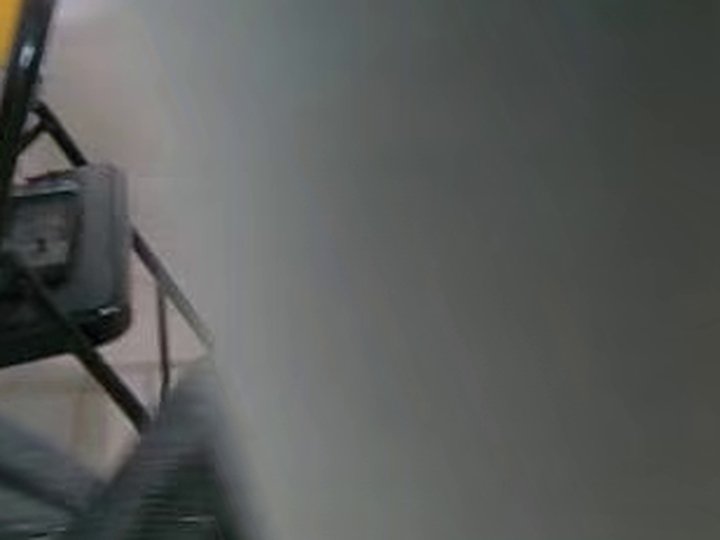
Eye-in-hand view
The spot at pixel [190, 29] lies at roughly 2.1 in from the camera.
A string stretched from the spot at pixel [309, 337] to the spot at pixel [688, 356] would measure 0.9 in.
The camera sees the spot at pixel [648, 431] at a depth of 2.1 in.
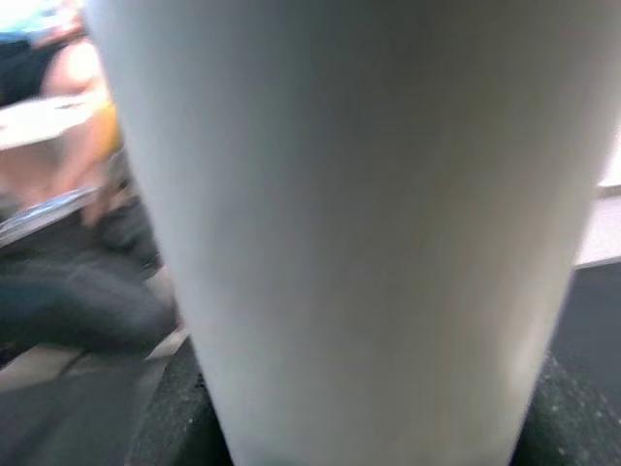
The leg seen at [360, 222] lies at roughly 1.8 in from the camera.
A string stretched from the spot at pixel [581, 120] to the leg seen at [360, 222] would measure 1.1 in.
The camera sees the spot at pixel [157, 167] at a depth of 2.0 in.
